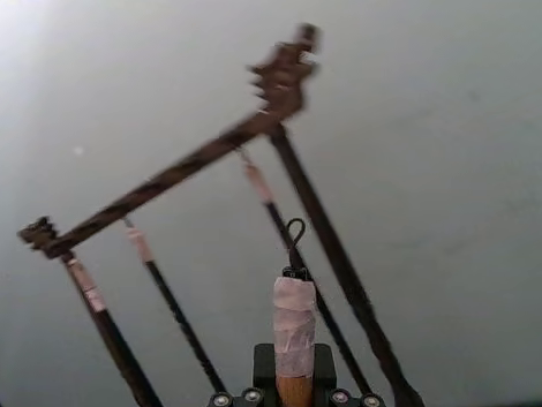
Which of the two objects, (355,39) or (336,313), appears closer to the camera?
(355,39)

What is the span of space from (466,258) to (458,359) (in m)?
0.109

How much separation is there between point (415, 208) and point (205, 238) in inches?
9.65

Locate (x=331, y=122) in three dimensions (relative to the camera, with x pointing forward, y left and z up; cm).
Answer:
(42.2, -5.6, 7.5)

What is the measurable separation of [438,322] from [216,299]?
0.261 metres

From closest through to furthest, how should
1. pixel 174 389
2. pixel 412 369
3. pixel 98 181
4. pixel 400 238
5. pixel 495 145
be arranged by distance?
pixel 495 145 → pixel 400 238 → pixel 412 369 → pixel 98 181 → pixel 174 389

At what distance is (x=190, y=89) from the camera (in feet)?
1.566

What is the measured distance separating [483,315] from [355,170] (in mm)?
179

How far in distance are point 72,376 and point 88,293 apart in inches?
18.70

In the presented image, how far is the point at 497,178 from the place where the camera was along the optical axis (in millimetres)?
375

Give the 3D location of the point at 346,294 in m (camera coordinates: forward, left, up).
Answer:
(0.281, -0.047, -0.057)

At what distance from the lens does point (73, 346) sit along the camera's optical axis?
0.733 m

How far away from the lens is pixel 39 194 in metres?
0.643

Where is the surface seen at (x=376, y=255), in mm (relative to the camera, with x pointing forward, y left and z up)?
(445, -104, -51)

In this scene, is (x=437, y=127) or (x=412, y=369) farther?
(x=412, y=369)

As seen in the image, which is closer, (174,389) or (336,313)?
(336,313)

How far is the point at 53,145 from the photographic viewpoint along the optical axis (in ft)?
1.962

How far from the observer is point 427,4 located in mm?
357

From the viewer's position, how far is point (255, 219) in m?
0.496

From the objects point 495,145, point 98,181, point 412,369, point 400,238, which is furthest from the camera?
point 98,181

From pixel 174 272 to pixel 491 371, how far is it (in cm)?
37.2

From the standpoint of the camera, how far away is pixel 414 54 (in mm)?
373

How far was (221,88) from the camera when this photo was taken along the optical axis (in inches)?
18.15
